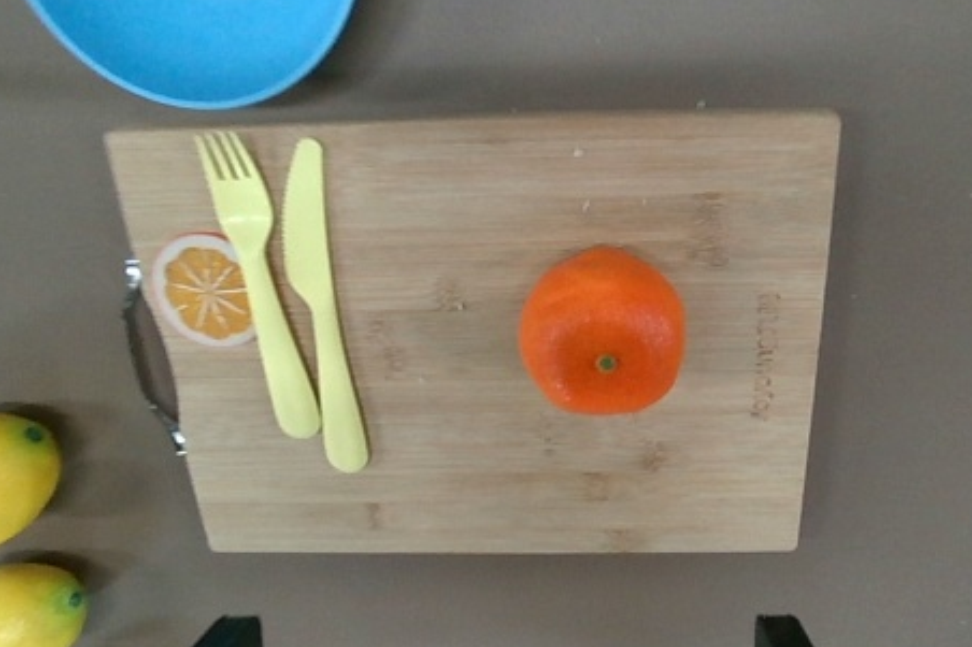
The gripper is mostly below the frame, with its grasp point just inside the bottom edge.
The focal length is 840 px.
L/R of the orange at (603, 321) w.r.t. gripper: Right.
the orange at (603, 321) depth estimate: 34.1 cm.
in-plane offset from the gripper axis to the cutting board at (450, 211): 4.2 cm to the left; 9.2 cm up.
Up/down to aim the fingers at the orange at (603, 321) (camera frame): Up.
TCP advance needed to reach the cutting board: 22.8 cm.
